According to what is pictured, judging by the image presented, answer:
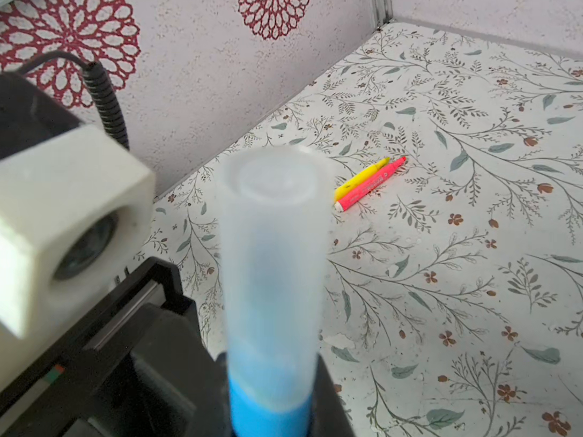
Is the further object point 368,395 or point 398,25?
point 398,25

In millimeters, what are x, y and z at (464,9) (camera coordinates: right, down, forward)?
(327, -372, 658)

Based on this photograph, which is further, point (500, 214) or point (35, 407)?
point (500, 214)

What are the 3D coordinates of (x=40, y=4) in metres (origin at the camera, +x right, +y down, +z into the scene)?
(-0.358, -0.286, 0.459)

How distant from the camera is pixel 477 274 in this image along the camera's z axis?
0.408 meters

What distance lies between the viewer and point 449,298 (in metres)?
0.403

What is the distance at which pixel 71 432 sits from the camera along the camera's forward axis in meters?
0.100

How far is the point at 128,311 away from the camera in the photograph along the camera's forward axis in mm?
136

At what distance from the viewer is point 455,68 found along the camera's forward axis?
60.2 centimetres

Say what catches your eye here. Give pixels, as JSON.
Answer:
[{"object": "clear cap", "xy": [275, 257]}]

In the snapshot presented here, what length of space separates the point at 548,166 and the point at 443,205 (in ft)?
0.429

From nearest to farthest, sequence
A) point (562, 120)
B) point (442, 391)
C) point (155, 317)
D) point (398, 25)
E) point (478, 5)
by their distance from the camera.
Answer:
point (155, 317) → point (442, 391) → point (562, 120) → point (478, 5) → point (398, 25)

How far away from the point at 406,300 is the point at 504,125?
0.921ft

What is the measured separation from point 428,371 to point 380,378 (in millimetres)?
45

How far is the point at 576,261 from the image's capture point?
1.264ft

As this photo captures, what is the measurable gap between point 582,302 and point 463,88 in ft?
1.102

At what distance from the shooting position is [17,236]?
58 mm

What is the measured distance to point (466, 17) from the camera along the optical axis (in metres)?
0.663
